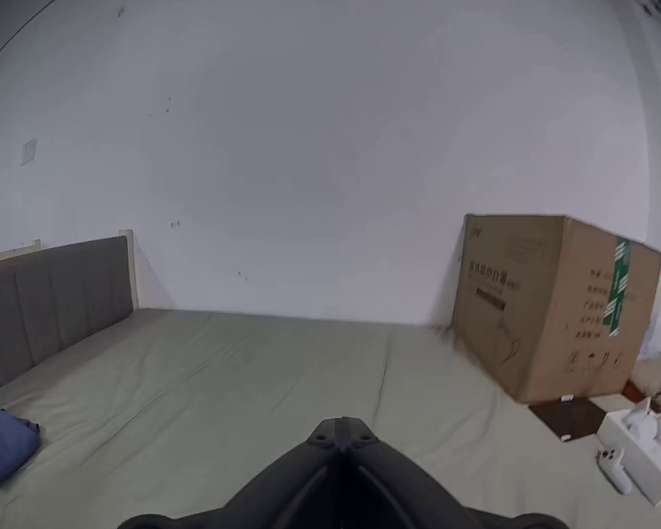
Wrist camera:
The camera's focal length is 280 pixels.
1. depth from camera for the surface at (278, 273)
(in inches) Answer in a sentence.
Along the camera's viewing axis, the surface at (278, 273) is 45.3 in out.
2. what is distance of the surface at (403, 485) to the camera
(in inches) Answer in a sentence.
From the viewpoint of this photo, the surface at (403, 485) is 2.2 in away.
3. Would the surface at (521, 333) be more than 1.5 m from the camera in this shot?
no
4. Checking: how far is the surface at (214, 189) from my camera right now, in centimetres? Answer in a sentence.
The distance between the lens and the surface at (214, 189) is 111.0 cm.
